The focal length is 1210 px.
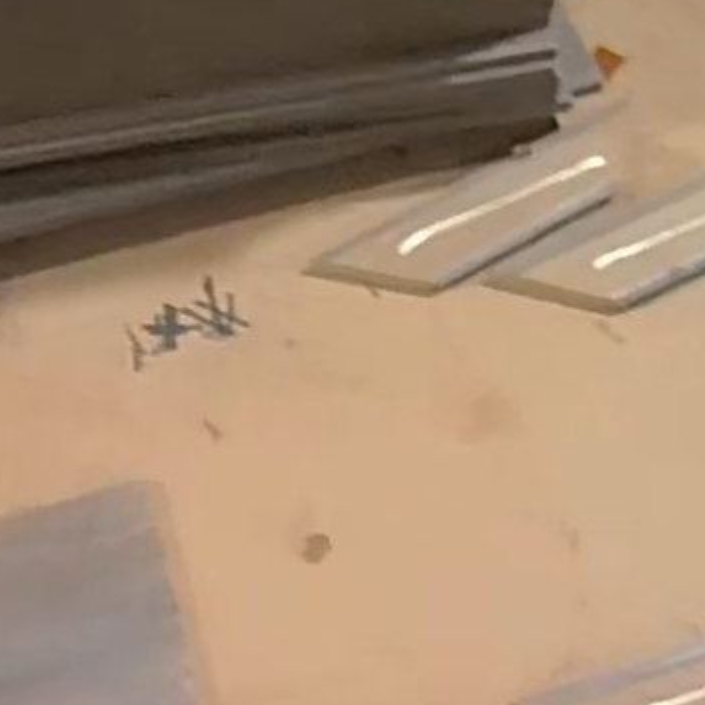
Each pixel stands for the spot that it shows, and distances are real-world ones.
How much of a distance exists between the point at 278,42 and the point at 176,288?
0.124 m

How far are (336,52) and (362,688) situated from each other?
10.50 inches

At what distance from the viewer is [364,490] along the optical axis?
20.06 inches

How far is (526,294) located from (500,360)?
3.7cm

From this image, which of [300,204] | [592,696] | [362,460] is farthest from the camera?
[300,204]

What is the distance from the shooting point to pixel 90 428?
52.7 centimetres

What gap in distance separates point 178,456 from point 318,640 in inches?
3.89

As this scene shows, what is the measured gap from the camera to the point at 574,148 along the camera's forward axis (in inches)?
23.62

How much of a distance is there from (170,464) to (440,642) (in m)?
0.134

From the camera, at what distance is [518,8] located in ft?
1.692

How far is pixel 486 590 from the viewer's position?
49.0cm

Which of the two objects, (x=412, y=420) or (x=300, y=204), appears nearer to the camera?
(x=412, y=420)

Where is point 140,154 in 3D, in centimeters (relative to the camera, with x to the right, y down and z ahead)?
(-10.0, -9.3, 56.2)

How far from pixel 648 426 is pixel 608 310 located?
5.9 centimetres

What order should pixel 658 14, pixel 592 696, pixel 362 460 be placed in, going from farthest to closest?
pixel 658 14
pixel 362 460
pixel 592 696

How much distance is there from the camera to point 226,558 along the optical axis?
1.623 feet

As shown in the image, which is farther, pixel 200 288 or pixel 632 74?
pixel 632 74

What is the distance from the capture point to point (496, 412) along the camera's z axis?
53.0 cm

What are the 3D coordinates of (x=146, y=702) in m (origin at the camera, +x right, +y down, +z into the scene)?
(-0.078, 0.132, 0.462)

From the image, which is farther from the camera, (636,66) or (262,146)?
(636,66)

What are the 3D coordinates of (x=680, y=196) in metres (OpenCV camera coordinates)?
(0.156, -0.075, 0.579)

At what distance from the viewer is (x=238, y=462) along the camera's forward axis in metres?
0.517

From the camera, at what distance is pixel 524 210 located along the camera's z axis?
0.578 m
